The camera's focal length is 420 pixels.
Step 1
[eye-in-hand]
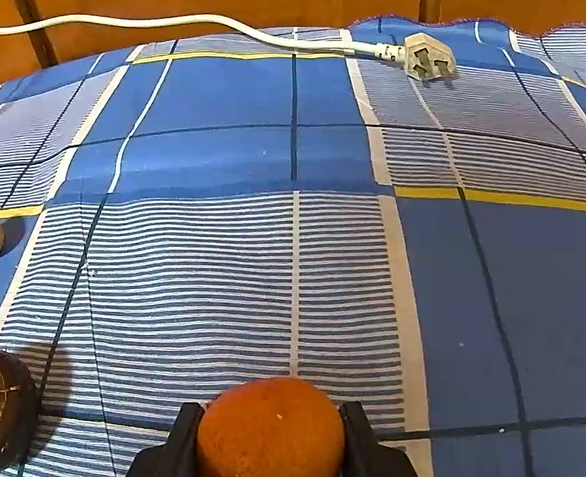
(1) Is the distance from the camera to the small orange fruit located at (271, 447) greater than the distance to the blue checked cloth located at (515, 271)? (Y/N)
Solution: N.
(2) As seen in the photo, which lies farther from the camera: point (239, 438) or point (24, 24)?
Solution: Point (24, 24).
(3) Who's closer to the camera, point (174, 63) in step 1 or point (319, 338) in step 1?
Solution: Point (319, 338) in step 1.
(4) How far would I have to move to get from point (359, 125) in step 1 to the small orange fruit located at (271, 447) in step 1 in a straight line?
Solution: About 0.178 metres.
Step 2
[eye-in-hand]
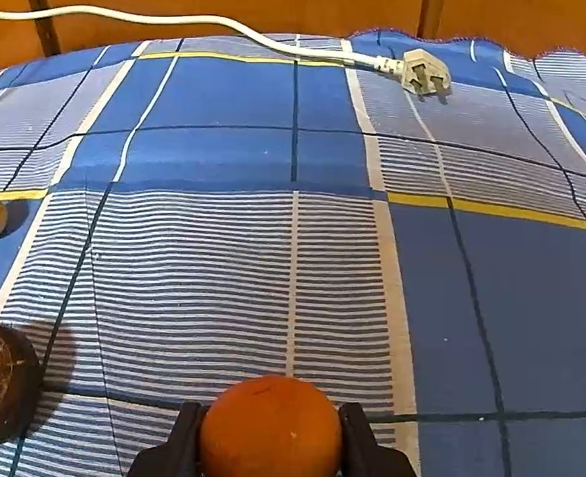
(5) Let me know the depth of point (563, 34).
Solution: About 0.330 metres.
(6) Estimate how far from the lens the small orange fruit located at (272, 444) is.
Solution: About 0.088 metres.
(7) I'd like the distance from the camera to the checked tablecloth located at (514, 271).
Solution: About 0.170 metres.
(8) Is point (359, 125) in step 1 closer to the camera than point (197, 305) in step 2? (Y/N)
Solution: N.
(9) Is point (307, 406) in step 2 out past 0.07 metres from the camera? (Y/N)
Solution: Y.
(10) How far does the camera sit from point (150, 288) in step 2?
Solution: About 0.158 metres.
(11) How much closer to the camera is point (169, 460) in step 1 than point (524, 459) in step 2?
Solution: 0.033 metres.
